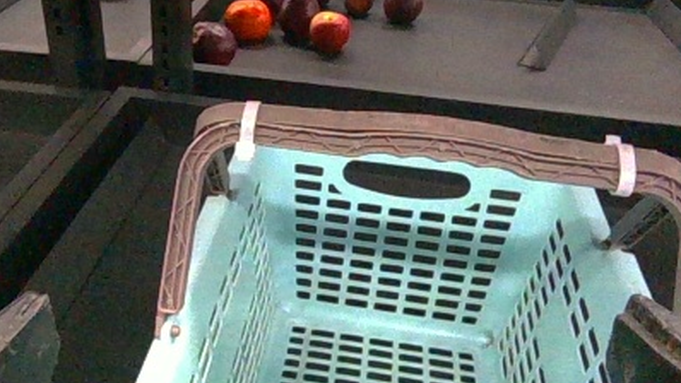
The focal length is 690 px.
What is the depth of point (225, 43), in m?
1.112
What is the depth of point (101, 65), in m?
1.002
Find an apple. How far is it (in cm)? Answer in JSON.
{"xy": [298, 9], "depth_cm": 125.4}
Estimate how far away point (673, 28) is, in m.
1.320
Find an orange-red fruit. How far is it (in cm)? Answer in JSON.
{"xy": [250, 17], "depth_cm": 123.5}
